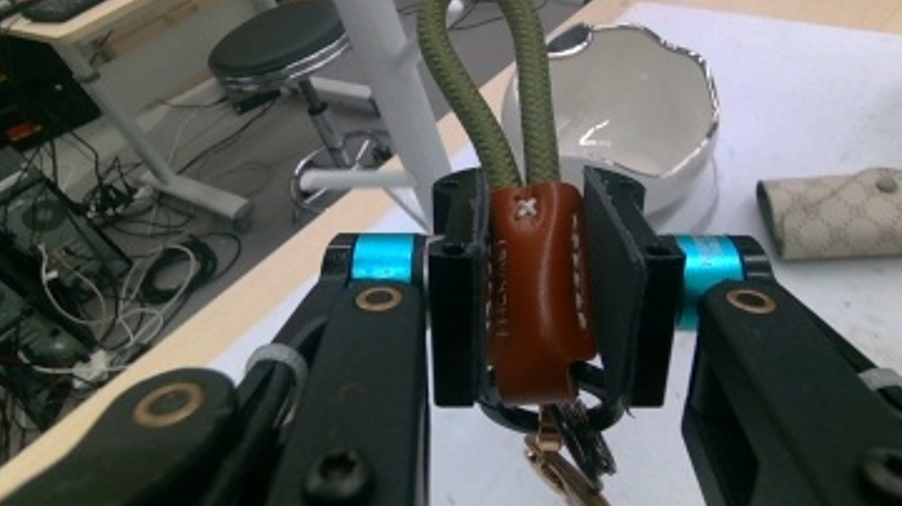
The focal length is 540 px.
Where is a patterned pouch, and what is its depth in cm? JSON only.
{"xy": [878, 211], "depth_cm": 30.5}
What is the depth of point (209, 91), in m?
2.27
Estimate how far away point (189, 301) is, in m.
1.37
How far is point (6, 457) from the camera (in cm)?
112.5
